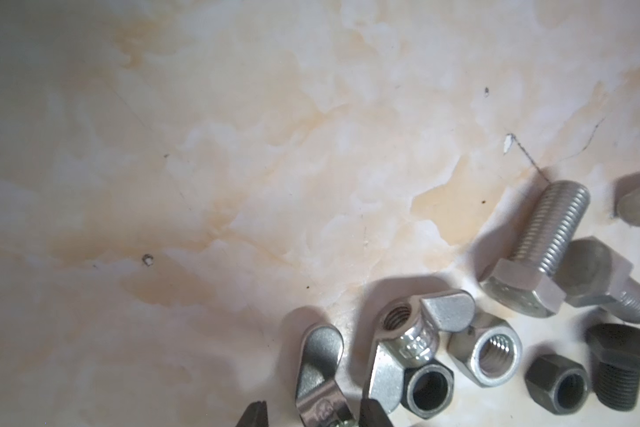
**If the right half of the photo were blacked out, could you still see the black nut at pixel (557, 377)?
a: yes
b: no**
b

**If I flick the silver nut at pixel (486, 349) sideways toward whichever left-or-right border of the image is farthest, does it go left or right?
a: left
b: right**
a

